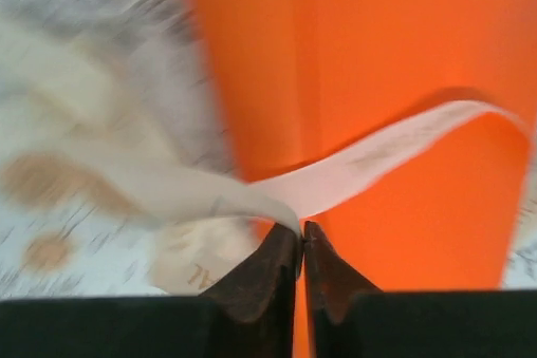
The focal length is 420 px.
Prompt: On which side, left or right, of the fingers is the bright orange paper cone at (384, 48)? Tell me briefly.
Response: Right!

Prompt: Looking at the image, how far left or right of the fingertips is the narrow sheer cream ribbon at (384, 158) (m)? Tell me briefly.
Response: 0.047 m to the right.

Prompt: The narrow sheer cream ribbon at (384, 158): how far in front of the fingers, along the direction the hand points (m)? Tell me briefly.
Response: Looks like 0.074 m.

Prompt: depth of the bright orange paper cone at (384, 48)
Give it in m. Tell me briefly.
Response: 0.218 m or so.

